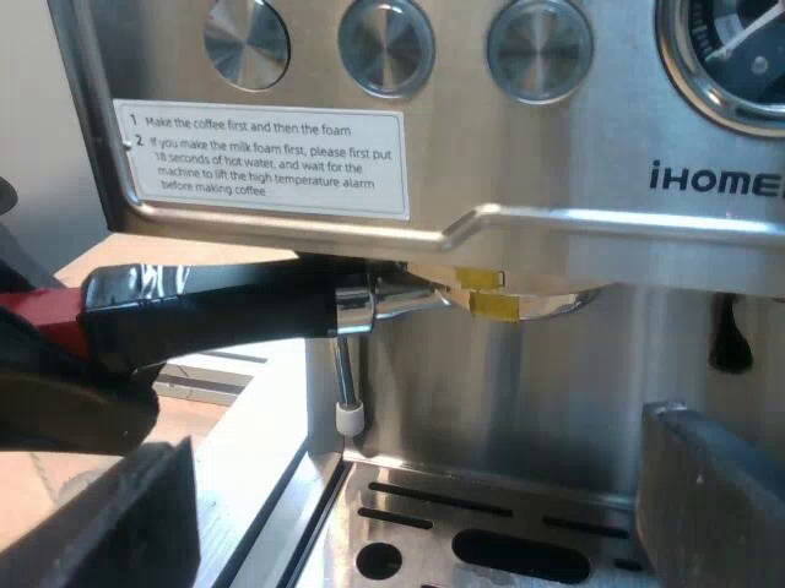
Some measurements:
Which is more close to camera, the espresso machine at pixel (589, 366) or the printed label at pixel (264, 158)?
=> The printed label.
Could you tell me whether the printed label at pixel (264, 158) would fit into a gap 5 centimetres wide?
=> Yes.
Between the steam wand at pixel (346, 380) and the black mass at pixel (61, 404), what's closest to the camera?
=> The black mass.
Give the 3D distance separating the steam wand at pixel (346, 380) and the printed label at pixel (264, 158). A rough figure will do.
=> 18 centimetres.
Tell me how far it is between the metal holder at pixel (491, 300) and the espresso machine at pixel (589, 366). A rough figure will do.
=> 11 centimetres.
